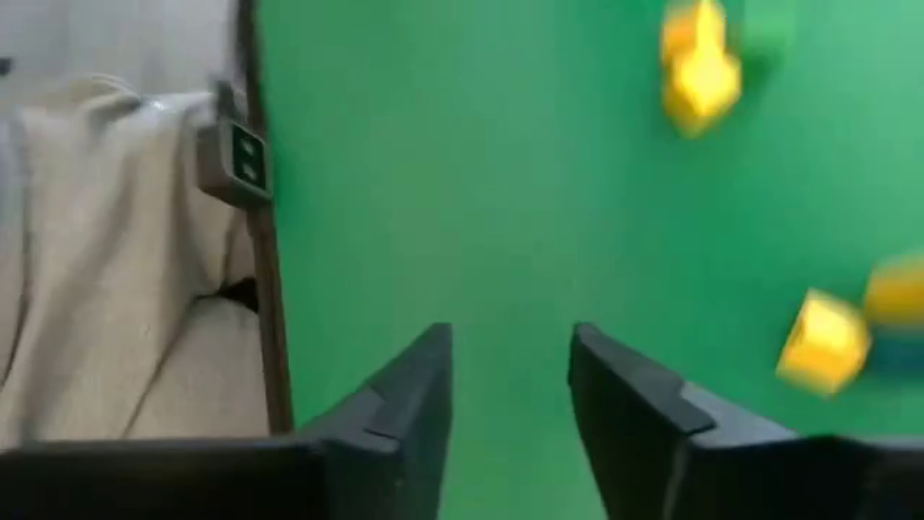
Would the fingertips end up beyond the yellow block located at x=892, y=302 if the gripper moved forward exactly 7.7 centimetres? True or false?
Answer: false
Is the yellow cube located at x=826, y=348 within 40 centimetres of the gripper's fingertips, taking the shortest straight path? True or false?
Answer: true
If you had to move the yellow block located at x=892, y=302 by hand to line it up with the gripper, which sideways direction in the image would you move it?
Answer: left
